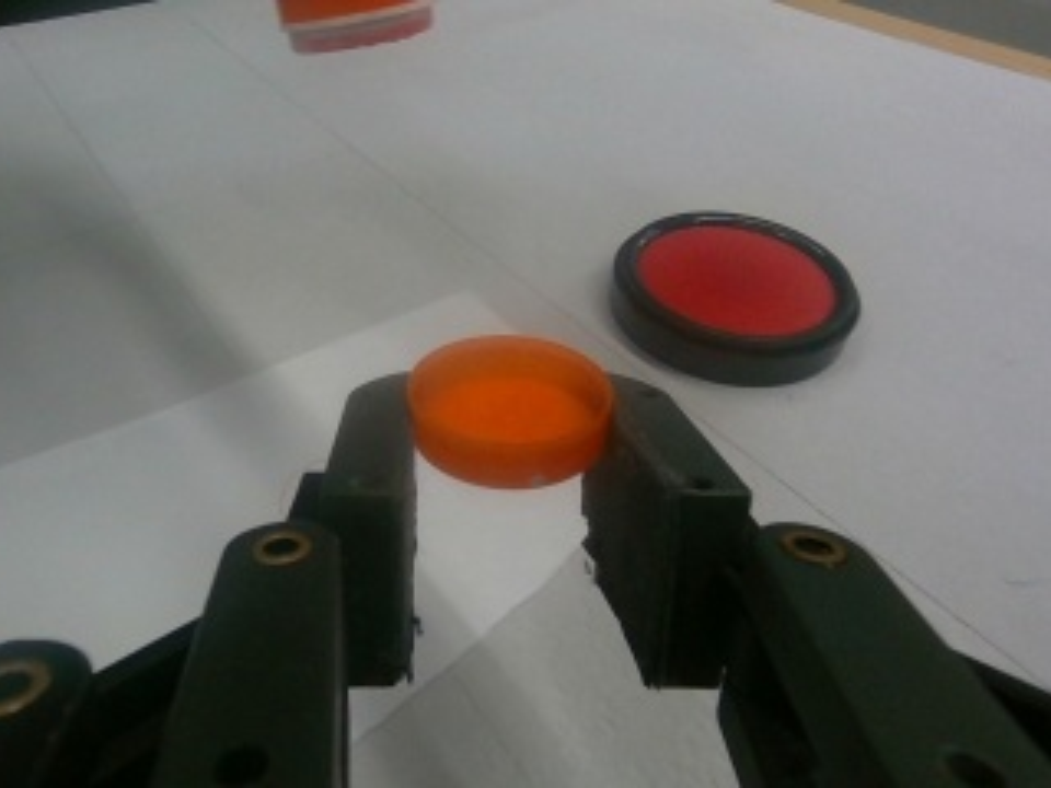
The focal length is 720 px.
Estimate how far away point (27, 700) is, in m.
0.054
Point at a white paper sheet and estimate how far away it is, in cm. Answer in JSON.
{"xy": [93, 526], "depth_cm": 16.5}
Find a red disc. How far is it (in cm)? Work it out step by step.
Location: (734, 277)
Edge pixels: (642, 257), (834, 305)
Apparent span = sqrt((834 - 642)^2 + (305 - 257)^2) = 198 px
Actual span ≈ 5.4 cm
Distance from the camera = focal length * actual span / apparent span = 720 * 5.4 / 198 = 19.6 cm
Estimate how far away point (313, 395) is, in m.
0.193
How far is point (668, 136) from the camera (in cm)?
29.9
